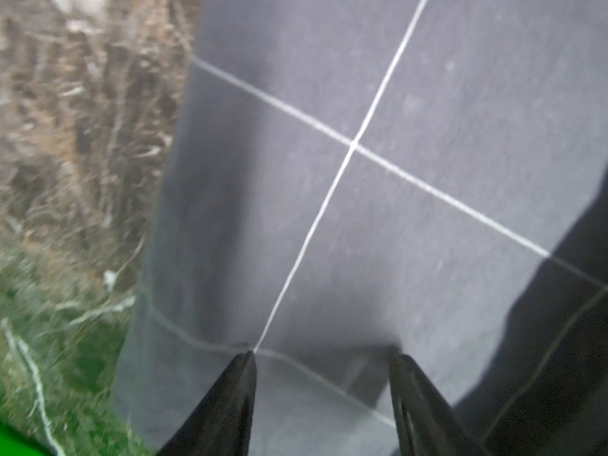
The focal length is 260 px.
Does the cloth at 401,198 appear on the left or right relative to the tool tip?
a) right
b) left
a
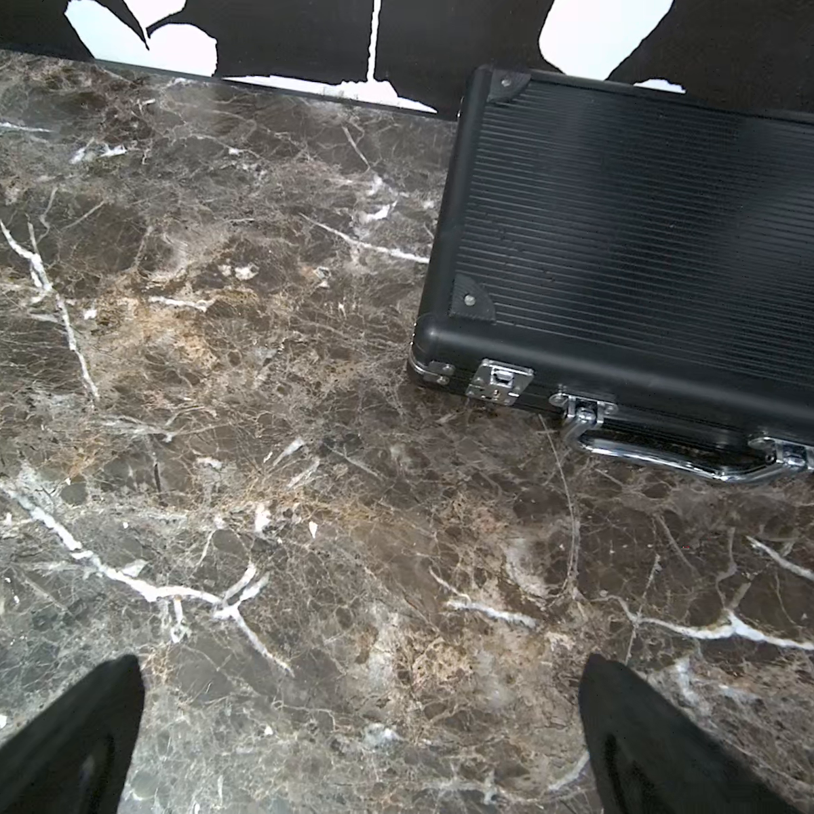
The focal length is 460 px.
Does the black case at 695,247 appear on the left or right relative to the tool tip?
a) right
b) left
a
